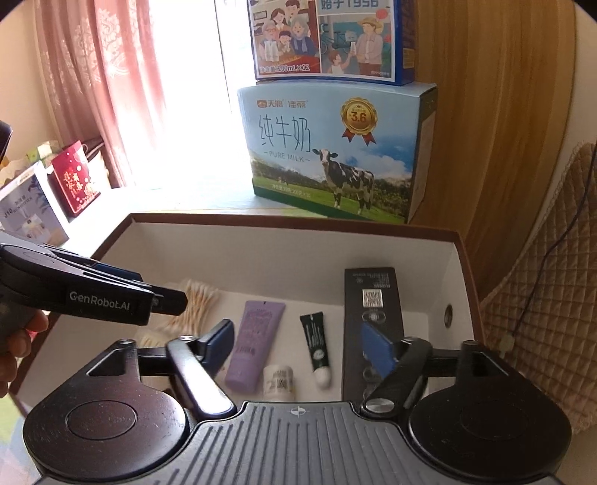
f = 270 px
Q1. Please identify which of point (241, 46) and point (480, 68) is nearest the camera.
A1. Point (480, 68).

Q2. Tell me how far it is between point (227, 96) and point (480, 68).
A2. 139.5 cm.

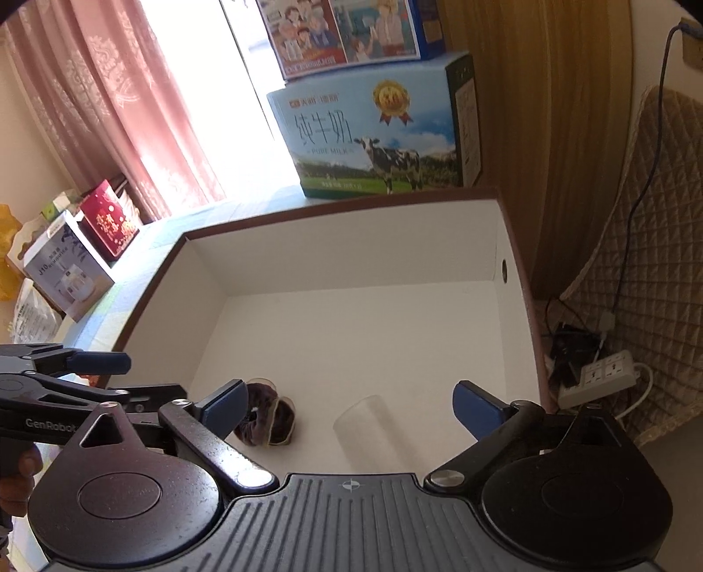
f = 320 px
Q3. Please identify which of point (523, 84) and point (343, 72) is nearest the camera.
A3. Point (343, 72).

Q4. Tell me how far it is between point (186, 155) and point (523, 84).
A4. 151.5 cm.

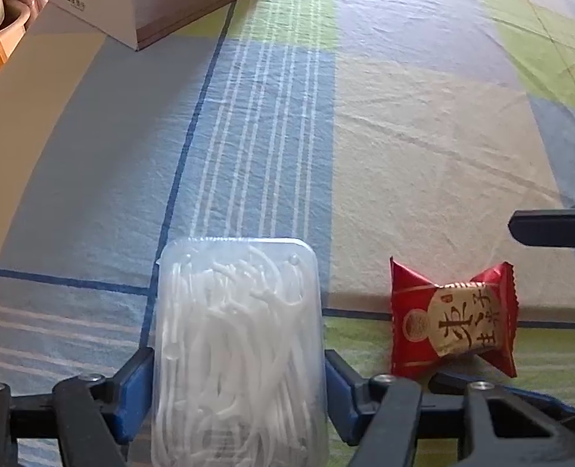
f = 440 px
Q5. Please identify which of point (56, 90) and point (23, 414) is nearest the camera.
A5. Point (23, 414).

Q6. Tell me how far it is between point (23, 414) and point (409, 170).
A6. 20.6 cm.

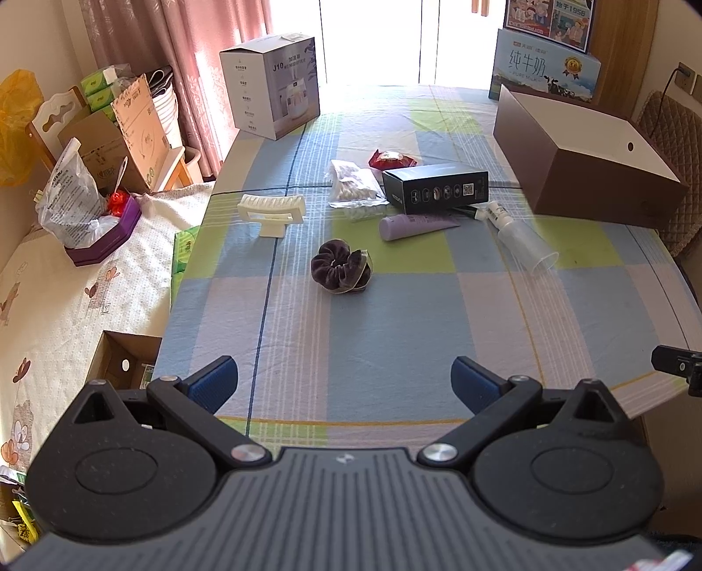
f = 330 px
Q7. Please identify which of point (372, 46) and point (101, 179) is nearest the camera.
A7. Point (101, 179).

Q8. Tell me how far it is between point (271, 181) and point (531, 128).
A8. 42.7 cm.

